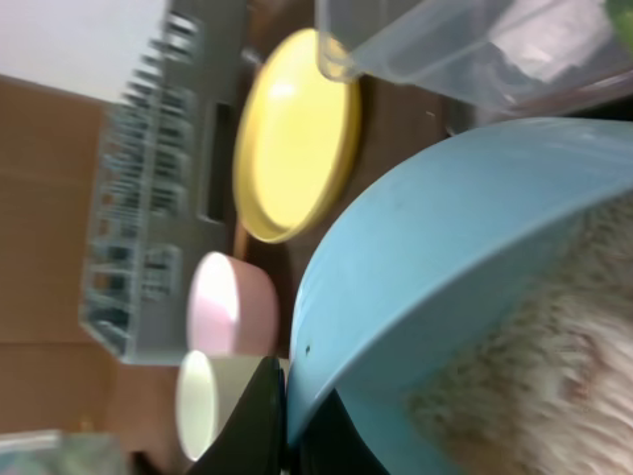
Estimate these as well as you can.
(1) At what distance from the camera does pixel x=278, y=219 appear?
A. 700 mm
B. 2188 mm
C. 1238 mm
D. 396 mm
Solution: D
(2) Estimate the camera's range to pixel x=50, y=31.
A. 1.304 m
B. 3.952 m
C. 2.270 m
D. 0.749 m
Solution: D
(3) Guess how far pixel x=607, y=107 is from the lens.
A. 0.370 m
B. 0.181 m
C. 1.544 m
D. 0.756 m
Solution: B
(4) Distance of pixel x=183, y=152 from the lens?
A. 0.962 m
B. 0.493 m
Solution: B
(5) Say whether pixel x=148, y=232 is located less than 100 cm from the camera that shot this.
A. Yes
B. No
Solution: A
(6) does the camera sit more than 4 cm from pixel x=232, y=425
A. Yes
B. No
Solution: A
